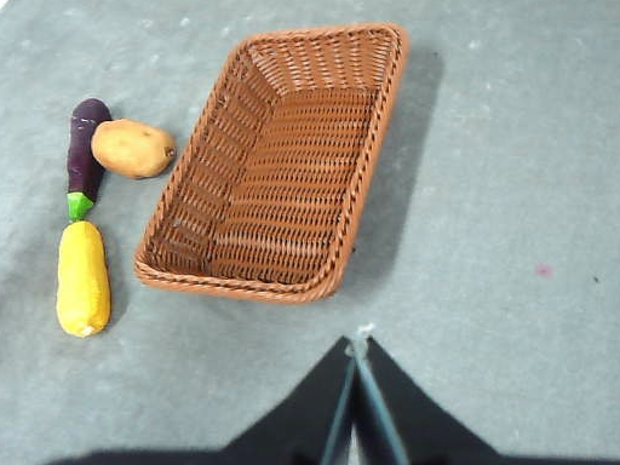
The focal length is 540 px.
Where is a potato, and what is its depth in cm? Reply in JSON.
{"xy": [133, 149], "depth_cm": 55.9}
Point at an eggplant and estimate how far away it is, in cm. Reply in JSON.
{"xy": [85, 171], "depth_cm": 58.3}
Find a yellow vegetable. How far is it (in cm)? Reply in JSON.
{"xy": [82, 279], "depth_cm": 50.2}
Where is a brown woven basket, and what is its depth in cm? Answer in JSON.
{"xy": [254, 219], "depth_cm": 50.5}
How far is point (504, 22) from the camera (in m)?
0.551
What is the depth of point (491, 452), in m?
0.078
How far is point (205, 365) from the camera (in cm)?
45.9
